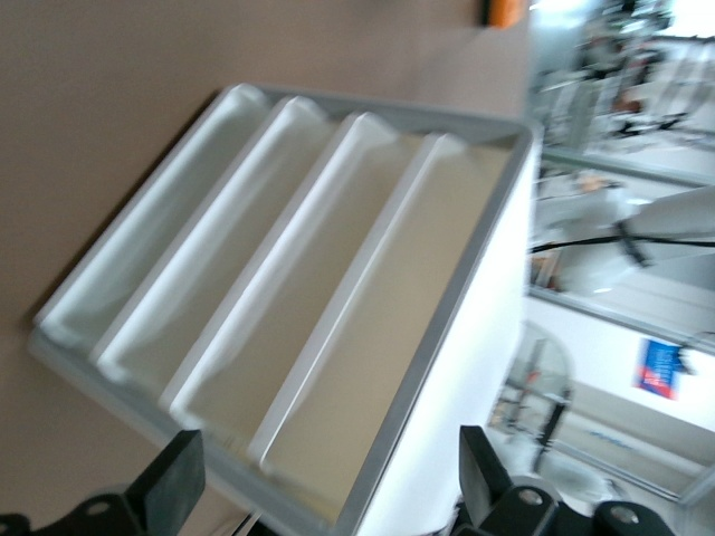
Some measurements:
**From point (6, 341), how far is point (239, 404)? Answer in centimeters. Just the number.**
18.9

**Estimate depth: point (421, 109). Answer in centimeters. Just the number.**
32.6

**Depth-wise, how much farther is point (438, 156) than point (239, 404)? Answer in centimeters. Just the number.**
4.7

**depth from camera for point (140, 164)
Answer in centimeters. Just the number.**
35.8

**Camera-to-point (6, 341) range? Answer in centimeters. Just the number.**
30.9

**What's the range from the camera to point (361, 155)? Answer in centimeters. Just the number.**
33.8

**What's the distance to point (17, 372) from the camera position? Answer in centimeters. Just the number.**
32.1

